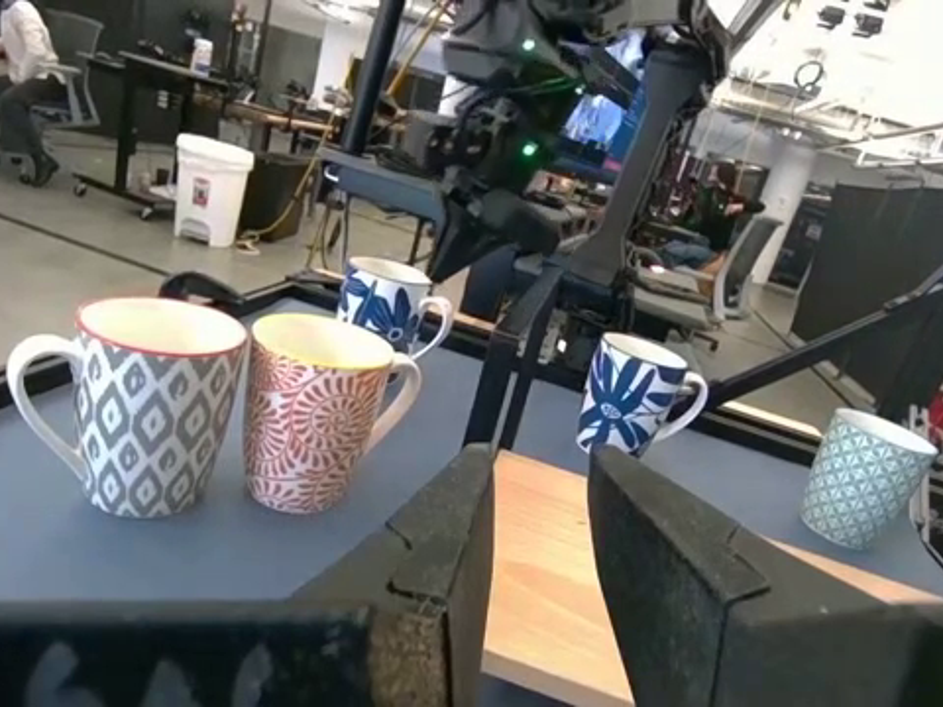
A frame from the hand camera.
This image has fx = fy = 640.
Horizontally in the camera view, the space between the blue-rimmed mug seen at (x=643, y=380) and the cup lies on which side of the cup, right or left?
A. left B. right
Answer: B
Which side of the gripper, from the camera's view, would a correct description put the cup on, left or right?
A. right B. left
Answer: B
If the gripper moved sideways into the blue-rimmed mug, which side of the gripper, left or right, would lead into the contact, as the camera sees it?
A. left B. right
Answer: B
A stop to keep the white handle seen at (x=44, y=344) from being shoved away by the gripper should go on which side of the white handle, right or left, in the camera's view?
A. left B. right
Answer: A
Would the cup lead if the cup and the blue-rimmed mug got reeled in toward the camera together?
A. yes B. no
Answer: A
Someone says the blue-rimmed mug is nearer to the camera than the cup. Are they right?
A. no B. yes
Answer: A
